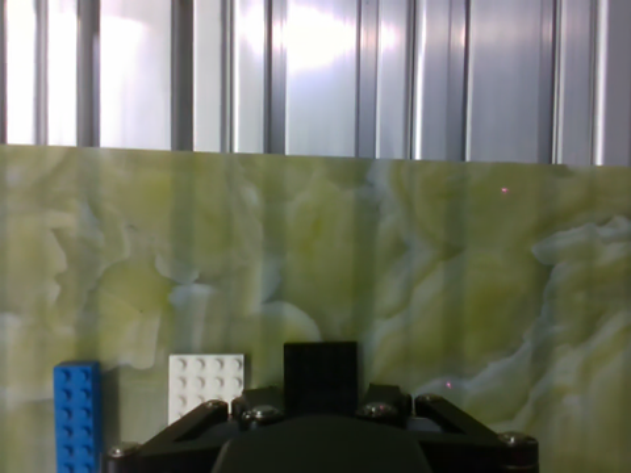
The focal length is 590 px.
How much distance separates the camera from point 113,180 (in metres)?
0.26

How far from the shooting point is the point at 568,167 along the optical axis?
25.8 centimetres

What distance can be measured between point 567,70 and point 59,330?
249mm

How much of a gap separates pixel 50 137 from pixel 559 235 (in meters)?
0.23

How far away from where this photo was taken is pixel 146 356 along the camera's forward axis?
0.26 metres

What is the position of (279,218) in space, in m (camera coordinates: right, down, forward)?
(-0.016, -0.008, 0.260)

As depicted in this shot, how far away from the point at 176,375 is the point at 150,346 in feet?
0.06

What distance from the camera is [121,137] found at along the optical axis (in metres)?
0.26

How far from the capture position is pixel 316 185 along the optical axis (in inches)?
10.21

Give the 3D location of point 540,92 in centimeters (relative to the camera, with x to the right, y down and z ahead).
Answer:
(9.9, -6.3, 25.9)

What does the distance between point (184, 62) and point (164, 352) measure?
0.417 feet

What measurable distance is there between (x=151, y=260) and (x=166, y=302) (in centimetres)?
1.9

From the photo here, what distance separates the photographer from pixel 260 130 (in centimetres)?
26.1

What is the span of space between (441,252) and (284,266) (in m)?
0.07

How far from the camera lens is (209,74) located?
260mm

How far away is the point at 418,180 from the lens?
0.849 feet

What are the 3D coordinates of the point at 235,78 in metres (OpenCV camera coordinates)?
(-0.035, -0.069, 0.260)

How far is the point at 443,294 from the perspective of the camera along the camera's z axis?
26.1 cm
